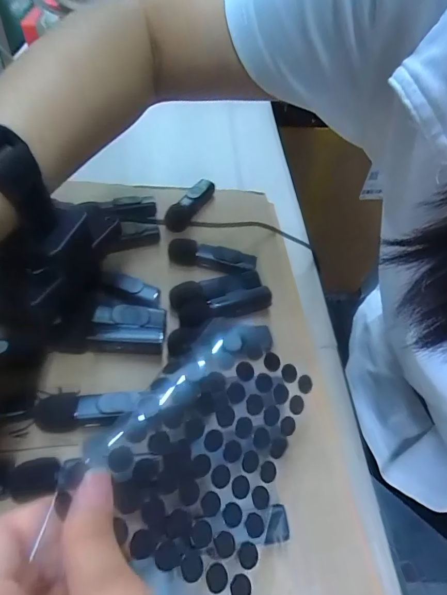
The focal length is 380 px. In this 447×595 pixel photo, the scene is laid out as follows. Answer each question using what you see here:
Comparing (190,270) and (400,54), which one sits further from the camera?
(190,270)

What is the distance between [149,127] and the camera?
316 millimetres

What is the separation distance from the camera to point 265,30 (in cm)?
20.3

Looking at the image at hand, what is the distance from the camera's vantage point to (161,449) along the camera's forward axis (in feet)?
0.520

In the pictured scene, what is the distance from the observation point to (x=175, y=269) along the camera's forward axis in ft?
0.914

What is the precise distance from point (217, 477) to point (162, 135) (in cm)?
28.1

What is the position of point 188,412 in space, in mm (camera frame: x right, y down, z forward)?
(-16, 51, 167)

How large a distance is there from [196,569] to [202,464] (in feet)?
0.126

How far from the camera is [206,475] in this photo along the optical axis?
0.545 ft

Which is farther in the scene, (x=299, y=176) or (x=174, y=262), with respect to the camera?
(x=299, y=176)

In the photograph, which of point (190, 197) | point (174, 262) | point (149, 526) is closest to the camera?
point (149, 526)

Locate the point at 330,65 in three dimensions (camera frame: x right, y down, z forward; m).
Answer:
(0.057, -0.125, 0.202)

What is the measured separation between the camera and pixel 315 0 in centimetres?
18.2

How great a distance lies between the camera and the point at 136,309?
0.235 meters

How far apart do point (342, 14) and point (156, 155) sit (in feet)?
0.710

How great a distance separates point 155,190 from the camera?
32.6 centimetres

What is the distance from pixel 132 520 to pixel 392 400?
283mm

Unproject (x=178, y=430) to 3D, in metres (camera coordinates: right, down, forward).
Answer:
(-0.020, 0.058, 0.164)

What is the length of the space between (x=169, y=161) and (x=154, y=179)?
0.029 metres

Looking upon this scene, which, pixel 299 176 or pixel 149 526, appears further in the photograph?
pixel 299 176

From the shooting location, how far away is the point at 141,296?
24.6cm

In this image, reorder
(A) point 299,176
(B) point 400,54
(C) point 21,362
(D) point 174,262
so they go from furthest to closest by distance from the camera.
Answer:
(A) point 299,176
(D) point 174,262
(C) point 21,362
(B) point 400,54

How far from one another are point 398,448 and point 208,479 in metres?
0.257
